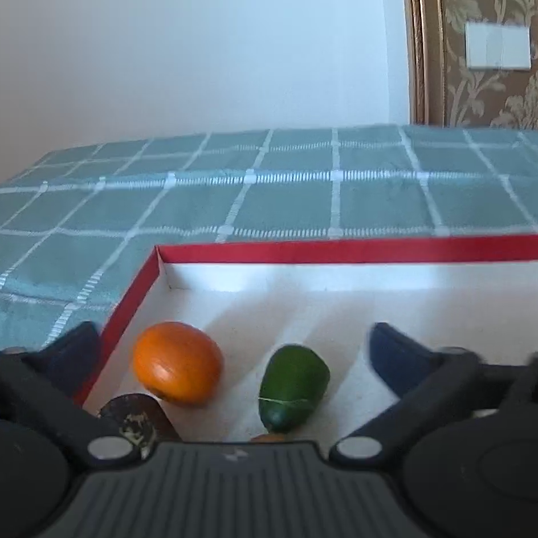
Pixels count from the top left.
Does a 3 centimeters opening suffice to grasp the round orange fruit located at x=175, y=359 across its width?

No.

